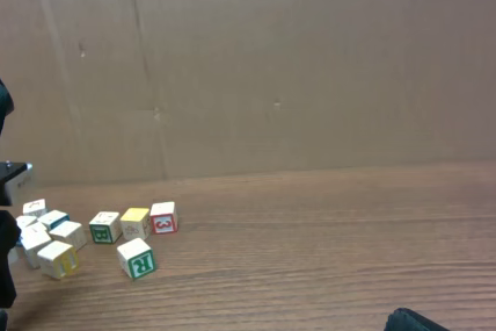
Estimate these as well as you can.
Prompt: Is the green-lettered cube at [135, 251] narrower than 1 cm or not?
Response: no

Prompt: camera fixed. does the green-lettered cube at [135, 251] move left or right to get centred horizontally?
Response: right

